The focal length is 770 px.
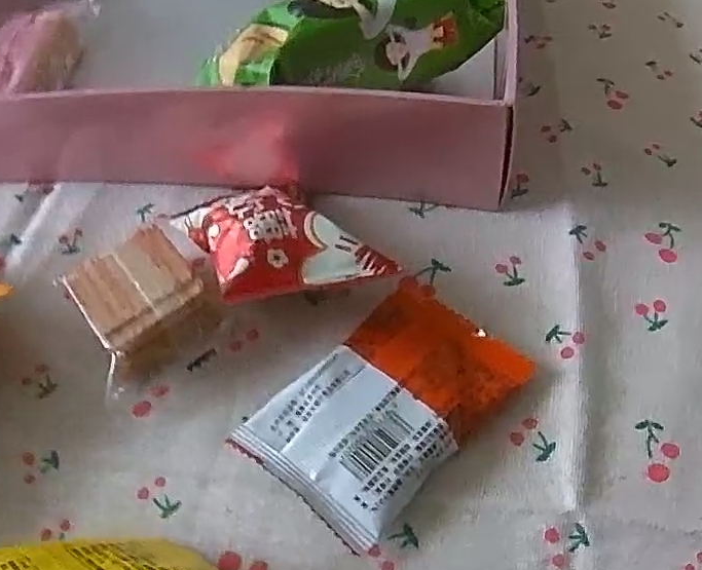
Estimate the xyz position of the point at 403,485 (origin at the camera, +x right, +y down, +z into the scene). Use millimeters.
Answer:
(14, 50, 192)

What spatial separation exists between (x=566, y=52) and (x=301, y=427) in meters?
0.211

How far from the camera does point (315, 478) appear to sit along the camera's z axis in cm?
19.5

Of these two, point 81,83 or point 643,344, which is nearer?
point 643,344

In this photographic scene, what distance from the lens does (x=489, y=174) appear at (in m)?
0.248

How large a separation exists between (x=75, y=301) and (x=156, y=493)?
6.7 cm

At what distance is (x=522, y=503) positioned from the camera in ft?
0.637

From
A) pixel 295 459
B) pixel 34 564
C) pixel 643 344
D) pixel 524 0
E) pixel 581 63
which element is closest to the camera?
pixel 34 564

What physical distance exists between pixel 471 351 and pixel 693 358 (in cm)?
7.2

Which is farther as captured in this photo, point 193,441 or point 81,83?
point 81,83

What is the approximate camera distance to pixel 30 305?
0.249 meters

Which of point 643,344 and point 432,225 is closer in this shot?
point 643,344

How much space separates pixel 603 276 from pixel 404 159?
7.4 cm

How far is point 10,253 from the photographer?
264mm

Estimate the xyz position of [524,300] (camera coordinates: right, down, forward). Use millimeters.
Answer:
(54, 3, 236)

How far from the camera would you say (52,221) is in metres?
0.274

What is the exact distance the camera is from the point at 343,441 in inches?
7.84

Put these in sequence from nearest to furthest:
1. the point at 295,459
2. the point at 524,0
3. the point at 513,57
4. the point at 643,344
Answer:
the point at 295,459
the point at 643,344
the point at 513,57
the point at 524,0

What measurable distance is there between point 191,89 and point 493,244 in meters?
0.109

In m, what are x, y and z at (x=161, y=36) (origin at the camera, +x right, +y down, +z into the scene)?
(-0.084, -0.122, 0.349)

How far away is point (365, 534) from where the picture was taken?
18.6 centimetres

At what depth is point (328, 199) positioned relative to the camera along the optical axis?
27.0cm

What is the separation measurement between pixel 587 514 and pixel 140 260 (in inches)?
5.91
